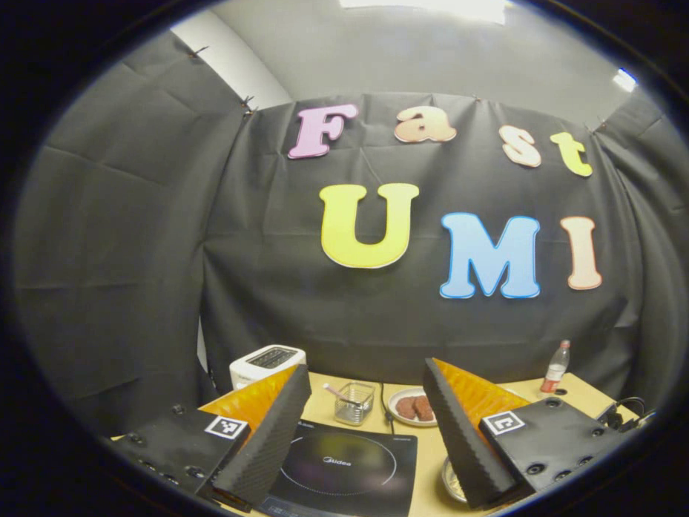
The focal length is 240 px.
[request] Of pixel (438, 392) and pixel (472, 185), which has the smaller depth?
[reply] Pixel (438, 392).
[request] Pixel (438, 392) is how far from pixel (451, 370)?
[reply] Around 2.3cm.
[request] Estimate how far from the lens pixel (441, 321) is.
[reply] Around 70.1cm.
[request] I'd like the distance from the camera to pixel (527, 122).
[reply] Around 69.8cm.
